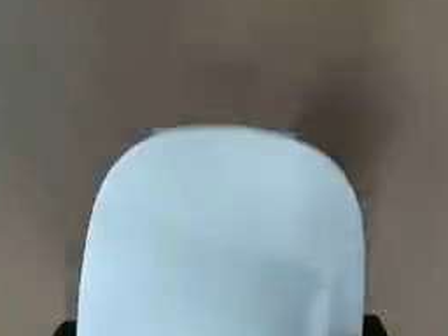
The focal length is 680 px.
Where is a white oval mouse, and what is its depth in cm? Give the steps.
Location: (223, 284)
Opposite edges: (79, 322), (361, 322)
Size in the image = 361 − 79 = 282 px
Actual size ≈ 5.3 cm
Distance = focal length × actual size / size in the image = 680 × 5.3 / 282 = 12.8 cm
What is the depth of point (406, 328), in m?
0.19
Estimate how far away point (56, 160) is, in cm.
19.5
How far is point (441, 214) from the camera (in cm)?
18.5
